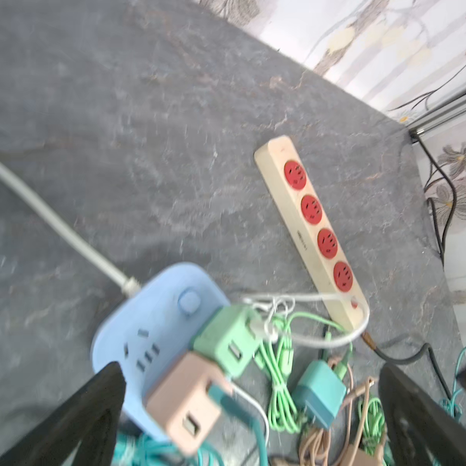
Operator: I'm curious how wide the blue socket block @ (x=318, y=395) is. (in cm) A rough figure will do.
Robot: 5 centimetres
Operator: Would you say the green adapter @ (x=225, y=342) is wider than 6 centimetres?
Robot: no
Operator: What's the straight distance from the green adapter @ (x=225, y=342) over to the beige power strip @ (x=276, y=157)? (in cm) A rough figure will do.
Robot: 21 centimetres
